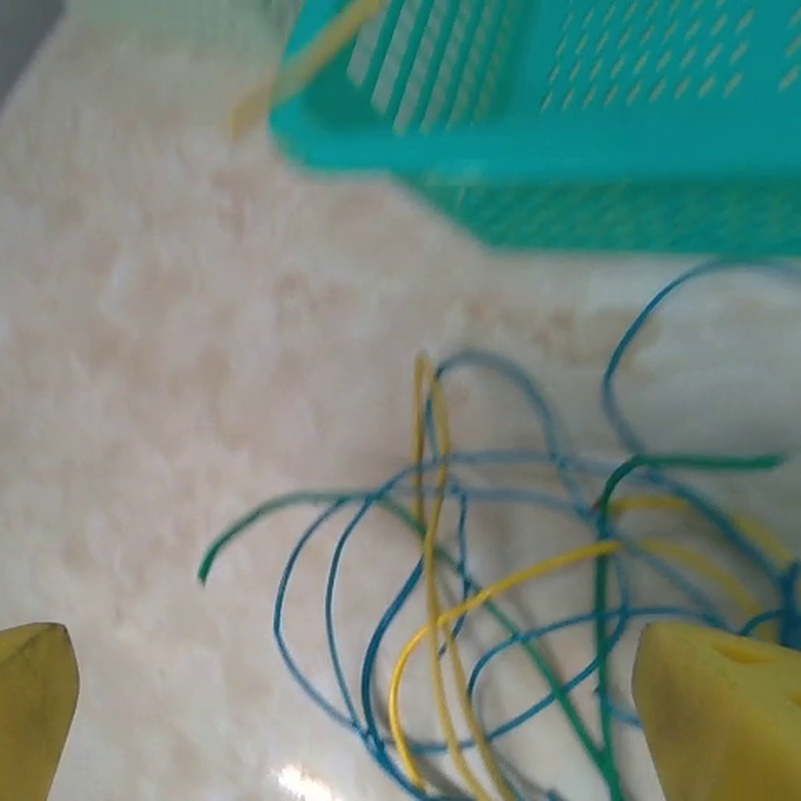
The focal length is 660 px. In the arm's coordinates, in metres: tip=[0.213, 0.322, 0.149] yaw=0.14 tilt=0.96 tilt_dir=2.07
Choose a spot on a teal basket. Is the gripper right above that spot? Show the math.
Teal basket: pixel (676, 125)
Going straight down, the gripper lands at: (550, 680)
Offset right in the image ≈ 0.061 m
Offset up in the image ≈ 0.106 m
Image right, in the arm's axes = (cos(yaw), sin(yaw)) = (cos(0.14), sin(0.14)) = (0.990, 0.140)
Image up, in the arm's axes = (-sin(yaw), cos(yaw)) = (-0.140, 0.990)
Move = offset right × image right + offset up × image up = 0.061 × (0.990, 0.140) + 0.106 × (-0.140, 0.990) = (0.046, 0.113) m
New position = tip + move = (0.213, 0.322) + (0.046, 0.113) = (0.259, 0.435) m
Length of the move = √(0.046² + 0.113²) = 0.122 m
Lined up (within 0.02 m)? 0.122 ≥ 0.02, so no
